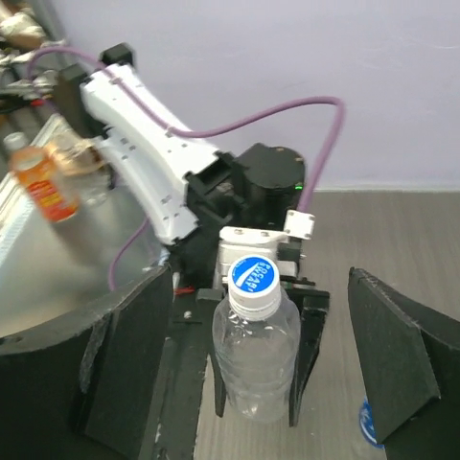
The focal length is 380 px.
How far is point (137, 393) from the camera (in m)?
0.109
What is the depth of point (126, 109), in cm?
43.1
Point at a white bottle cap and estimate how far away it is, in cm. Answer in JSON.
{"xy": [255, 289], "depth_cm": 20.7}
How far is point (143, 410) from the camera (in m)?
0.115
